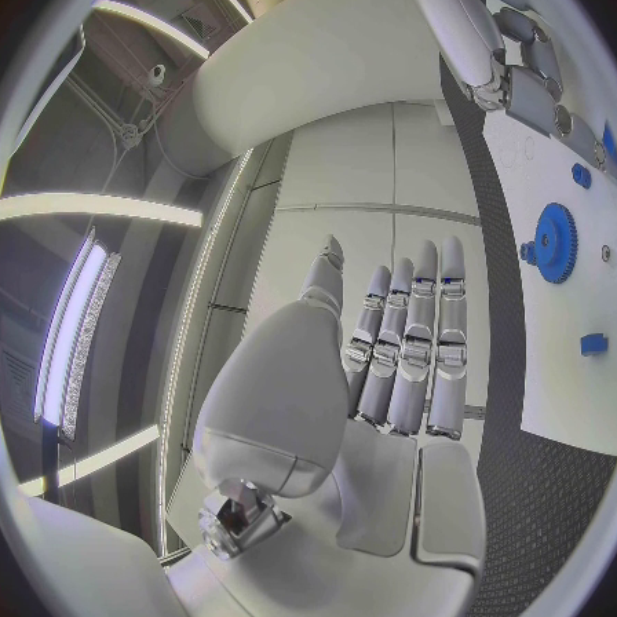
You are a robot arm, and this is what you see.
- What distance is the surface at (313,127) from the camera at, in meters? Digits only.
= 1.30
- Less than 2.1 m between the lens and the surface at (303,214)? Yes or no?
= yes
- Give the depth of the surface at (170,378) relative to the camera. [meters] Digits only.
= 1.37
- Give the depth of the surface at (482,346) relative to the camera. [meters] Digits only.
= 0.67
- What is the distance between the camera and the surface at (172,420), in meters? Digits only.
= 1.44
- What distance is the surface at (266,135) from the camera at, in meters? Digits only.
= 1.33
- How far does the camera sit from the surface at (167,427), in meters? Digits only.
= 1.34
